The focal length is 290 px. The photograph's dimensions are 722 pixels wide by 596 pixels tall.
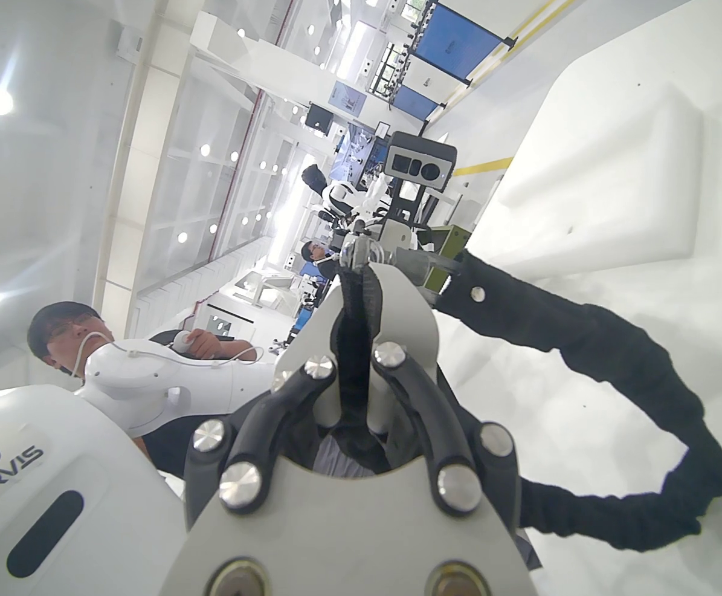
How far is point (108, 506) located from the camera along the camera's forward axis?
0.781 feet

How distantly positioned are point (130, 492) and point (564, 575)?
0.394 m

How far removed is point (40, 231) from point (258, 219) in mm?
3504

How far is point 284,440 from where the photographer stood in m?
0.072

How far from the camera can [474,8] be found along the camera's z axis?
298.5 cm

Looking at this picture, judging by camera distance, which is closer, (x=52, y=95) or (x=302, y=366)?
(x=302, y=366)

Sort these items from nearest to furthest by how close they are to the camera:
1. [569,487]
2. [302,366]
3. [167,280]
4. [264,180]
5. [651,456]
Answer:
[302,366] → [651,456] → [569,487] → [167,280] → [264,180]

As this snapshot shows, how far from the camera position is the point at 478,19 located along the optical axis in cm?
309.7

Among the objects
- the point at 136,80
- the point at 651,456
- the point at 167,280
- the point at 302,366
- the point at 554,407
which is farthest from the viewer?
the point at 167,280

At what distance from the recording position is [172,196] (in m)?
4.509

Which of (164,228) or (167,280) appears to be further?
(167,280)

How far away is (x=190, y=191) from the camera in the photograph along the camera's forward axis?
485.0 centimetres

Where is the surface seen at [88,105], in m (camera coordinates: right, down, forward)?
(-3.304, -2.333, 3.104)

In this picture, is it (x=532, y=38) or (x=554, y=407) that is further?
(x=532, y=38)

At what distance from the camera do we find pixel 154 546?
0.810 feet

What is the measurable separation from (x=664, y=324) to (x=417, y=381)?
0.912 feet

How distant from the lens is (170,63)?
3.467m

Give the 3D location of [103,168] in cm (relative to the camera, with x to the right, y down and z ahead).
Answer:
(-347.2, -174.2, 357.6)

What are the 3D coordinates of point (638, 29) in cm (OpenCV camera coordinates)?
(39.7, -38.1, 35.9)

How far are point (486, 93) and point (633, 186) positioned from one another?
4.311 m

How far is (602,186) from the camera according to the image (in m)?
0.337

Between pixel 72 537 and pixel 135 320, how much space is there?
18.550 feet

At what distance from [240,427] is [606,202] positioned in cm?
42.5
